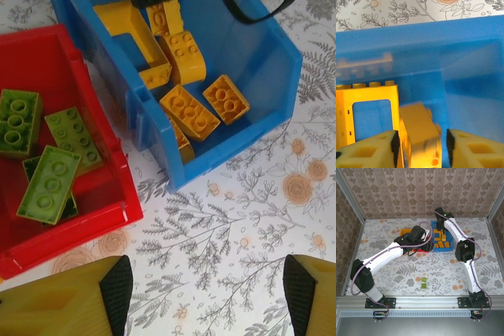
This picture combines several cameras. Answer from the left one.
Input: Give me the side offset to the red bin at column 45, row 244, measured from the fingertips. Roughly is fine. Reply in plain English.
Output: For the red bin at column 45, row 244: 0.13 metres to the left.
